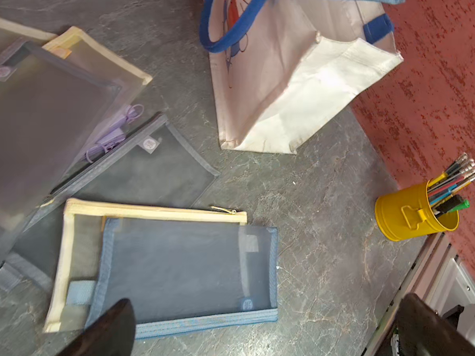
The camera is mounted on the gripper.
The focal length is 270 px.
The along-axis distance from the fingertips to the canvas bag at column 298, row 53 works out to 23.6 centimetres.
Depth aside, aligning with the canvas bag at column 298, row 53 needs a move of 3.2 centimetres right and 5.3 centimetres up.
